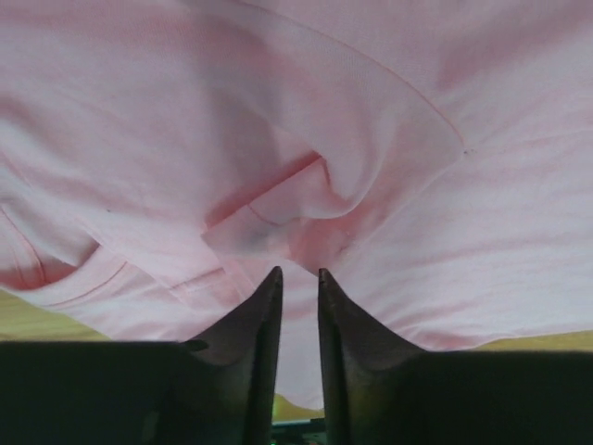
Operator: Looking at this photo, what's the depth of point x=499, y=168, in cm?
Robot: 15.1cm.
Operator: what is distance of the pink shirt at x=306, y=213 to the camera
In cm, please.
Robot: 14.8cm.
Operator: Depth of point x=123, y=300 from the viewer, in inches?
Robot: 8.7in.
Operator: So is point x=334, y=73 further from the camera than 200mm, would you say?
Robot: No.
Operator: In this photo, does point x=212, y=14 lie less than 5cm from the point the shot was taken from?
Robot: No.
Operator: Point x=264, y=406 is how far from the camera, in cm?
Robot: 6.8cm.
